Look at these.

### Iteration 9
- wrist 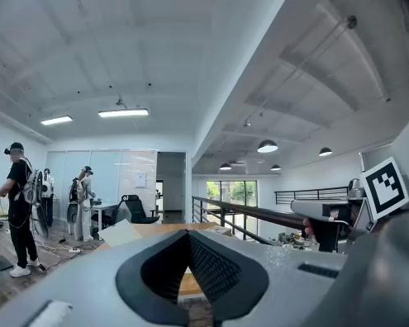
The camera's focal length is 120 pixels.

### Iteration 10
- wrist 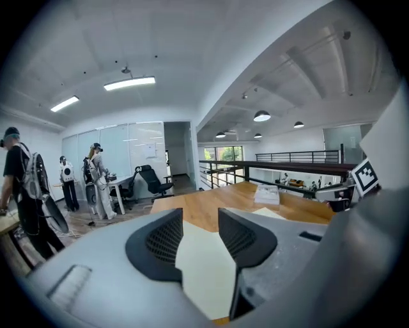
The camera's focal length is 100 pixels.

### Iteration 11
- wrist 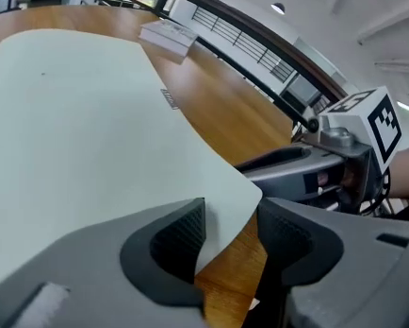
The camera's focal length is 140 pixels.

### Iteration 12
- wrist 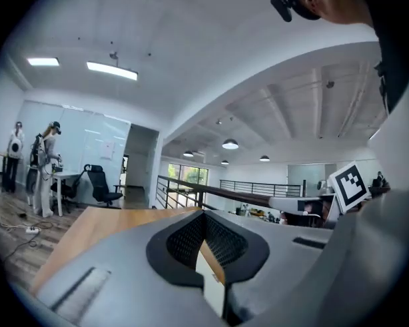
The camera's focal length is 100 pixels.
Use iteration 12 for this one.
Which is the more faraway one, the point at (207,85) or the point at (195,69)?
The point at (195,69) is the more distant one.
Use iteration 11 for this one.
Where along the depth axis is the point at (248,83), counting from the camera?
Its depth is about 48 centimetres.
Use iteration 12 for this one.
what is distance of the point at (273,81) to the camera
The depth is 77 centimetres.
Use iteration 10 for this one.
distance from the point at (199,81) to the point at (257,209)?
I get 335 centimetres.
